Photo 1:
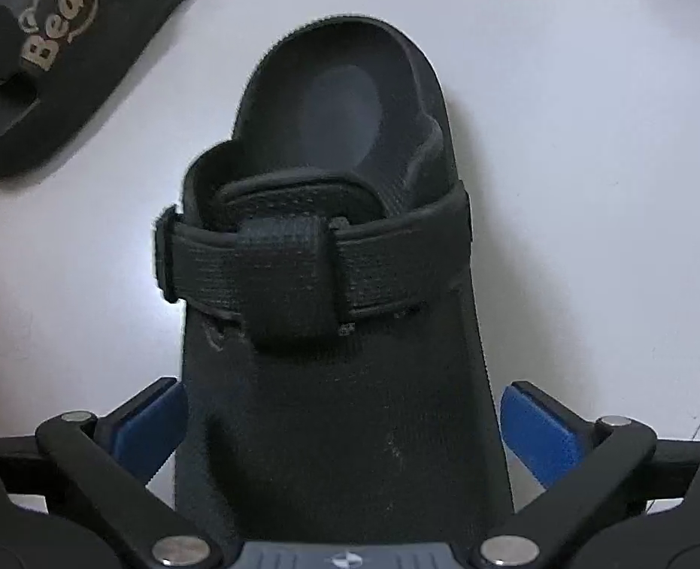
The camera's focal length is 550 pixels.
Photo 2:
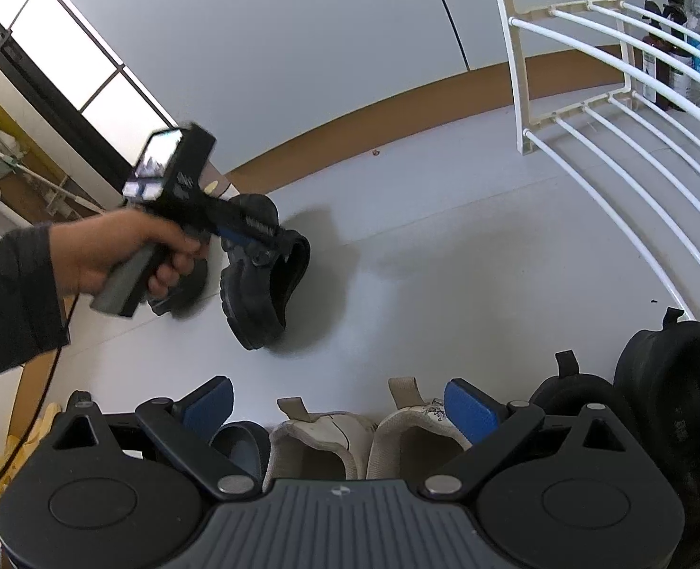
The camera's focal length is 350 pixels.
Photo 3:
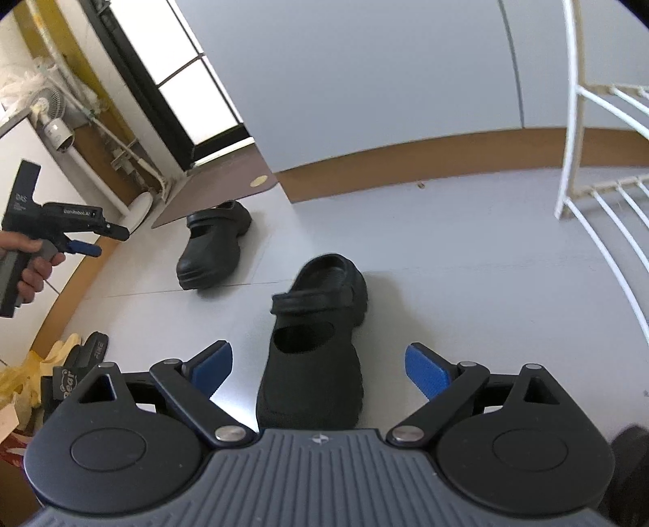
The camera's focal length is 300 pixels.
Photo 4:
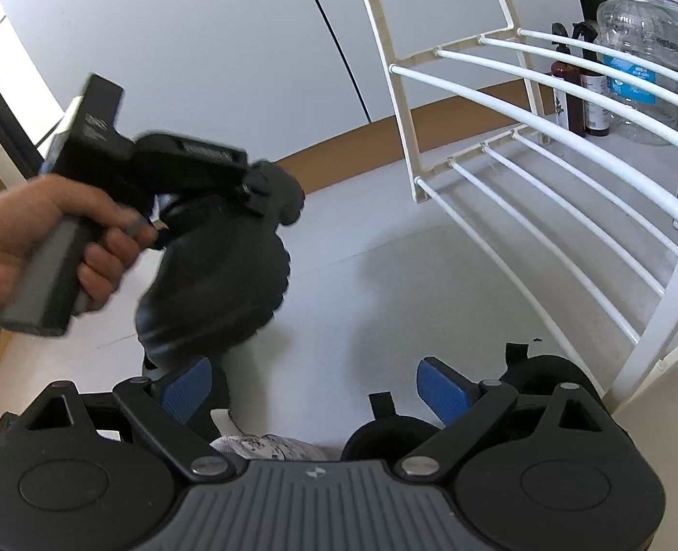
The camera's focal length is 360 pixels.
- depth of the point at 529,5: 40.7 cm.
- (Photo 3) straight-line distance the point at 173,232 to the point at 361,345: 75.0 cm.
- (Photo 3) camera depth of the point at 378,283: 41.9 cm.
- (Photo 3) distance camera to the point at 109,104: 97.1 cm.
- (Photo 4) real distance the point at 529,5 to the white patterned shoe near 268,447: 71.2 cm.
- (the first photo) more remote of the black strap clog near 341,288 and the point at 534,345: The point at 534,345.
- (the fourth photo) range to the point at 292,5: 42.6 cm.
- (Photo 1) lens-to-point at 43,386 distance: 26.2 cm.
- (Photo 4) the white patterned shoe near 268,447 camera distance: 23.3 cm.
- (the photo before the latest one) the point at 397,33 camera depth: 32.5 cm.
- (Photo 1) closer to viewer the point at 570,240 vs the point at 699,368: The point at 699,368.
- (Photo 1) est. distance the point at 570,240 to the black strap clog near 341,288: 14.2 cm.
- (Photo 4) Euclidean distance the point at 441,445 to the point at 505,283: 35.7 cm.
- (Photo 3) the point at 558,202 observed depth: 34.1 cm.
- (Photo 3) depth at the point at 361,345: 36.5 cm.
